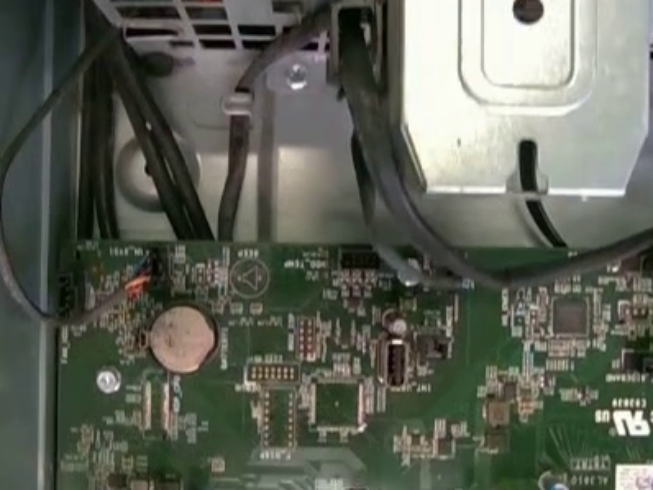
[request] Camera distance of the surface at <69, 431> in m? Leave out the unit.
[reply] 0.201
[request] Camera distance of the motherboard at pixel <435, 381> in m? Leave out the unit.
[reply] 0.207
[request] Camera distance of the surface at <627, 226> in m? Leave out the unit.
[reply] 0.225
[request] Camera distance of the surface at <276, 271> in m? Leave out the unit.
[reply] 0.205
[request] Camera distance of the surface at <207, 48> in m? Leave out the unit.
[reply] 0.209
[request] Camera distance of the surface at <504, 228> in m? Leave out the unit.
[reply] 0.224
